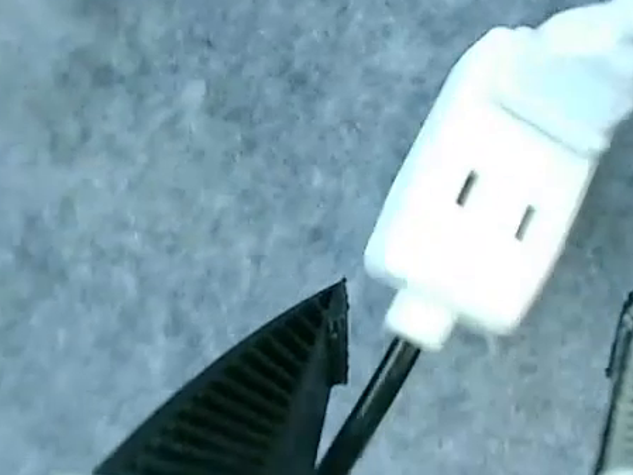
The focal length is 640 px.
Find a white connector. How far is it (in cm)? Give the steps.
Position in the image: (489, 188)
Opposite edges: (452, 69), (595, 166)
Apparent size = √((595 − 452)² + (166 − 69)²) = 173 px
Actual size ≈ 3.1 cm
Distance = focal length × actual size ÷ apparent size = 640 × 3.1 ÷ 173 = 11.5 cm
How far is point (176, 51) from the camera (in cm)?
12.4
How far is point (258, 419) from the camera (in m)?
0.092
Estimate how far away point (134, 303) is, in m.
0.151
